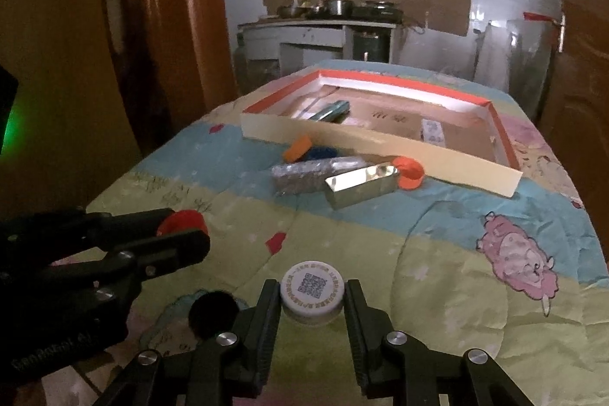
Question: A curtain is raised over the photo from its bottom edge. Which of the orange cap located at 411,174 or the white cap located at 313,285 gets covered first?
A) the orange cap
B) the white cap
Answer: B

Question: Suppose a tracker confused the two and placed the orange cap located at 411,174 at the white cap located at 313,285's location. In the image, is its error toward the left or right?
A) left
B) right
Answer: A

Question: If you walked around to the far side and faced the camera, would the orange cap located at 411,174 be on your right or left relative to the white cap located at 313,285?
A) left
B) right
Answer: A

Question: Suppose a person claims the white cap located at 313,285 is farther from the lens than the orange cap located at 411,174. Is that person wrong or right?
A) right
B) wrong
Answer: B

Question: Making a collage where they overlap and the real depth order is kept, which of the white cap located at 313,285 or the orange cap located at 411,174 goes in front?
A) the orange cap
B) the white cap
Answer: B

